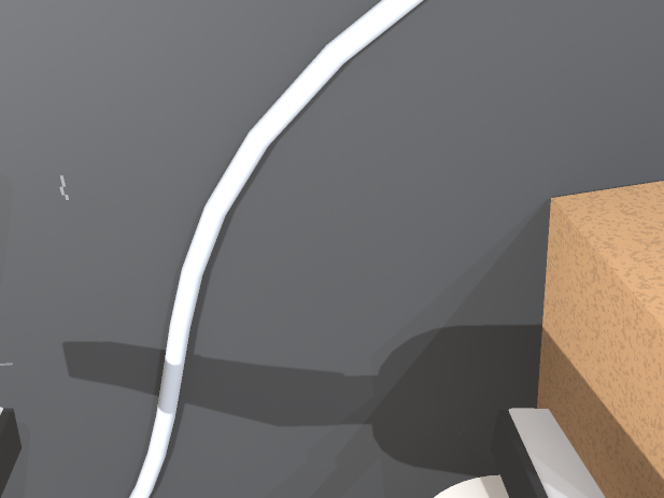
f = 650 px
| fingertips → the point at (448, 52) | 9.1 cm |
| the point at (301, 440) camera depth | 18.9 cm |
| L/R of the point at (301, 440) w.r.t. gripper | Right |
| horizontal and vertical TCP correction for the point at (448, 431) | Right 5.5 cm, down 3.4 cm |
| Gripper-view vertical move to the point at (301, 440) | Down |
